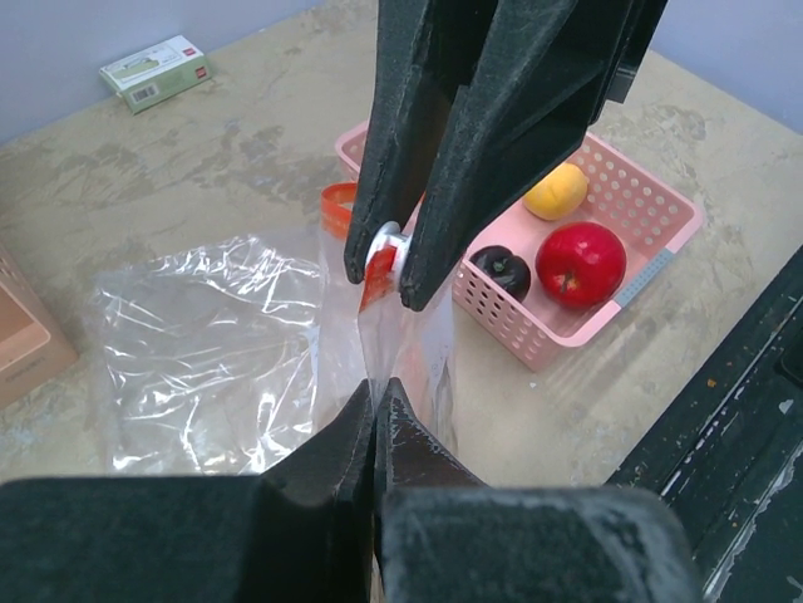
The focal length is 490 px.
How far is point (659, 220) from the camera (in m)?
0.474
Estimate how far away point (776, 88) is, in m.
0.650
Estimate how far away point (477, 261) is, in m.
0.437
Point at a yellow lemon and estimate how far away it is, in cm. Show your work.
Position in the image: (558, 194)
Edges: (535, 214), (582, 173)
Size in the image = sqrt((582 - 535)**2 + (214 - 173)**2) = 62 px
True size ~ 6.1 cm
Depth = focal length * true size / size in the image = 490 * 6.1 / 62 = 48.2 cm
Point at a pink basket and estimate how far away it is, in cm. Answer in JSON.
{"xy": [648, 214], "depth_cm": 48.0}
